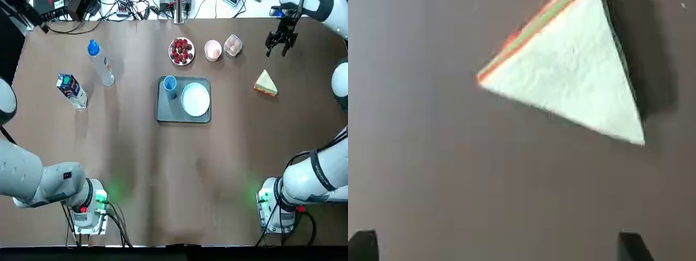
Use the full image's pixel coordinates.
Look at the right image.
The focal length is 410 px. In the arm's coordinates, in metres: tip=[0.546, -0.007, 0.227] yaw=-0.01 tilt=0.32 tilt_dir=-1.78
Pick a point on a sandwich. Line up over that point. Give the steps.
Sandwich: at (564, 60)
Where the gripper would land: (527, 70)
Error right in the picture ≈ 0.028 m
Error up in the picture ≈ 0.007 m
Picture right, in the arm's axes = (cos(yaw), sin(yaw)) = (cos(-0.01), sin(-0.01)) = (1.000, -0.010)
Picture up, in the arm's axes = (-sin(yaw), cos(yaw)) = (0.010, 1.000)
Move = error right * picture right + error up * picture up = 0.028 * (1.000, -0.010) + 0.007 * (0.010, 1.000) = (0.028, 0.007) m
Goal = tip + move = (0.546, -0.007) + (0.028, 0.007) = (0.574, 0.000) m
Length of the move = sqrt(0.028^2 + 0.007^2) = 0.029 m
Lined up before the move (within 0.02 m)? 0.029 >= 0.02, so no
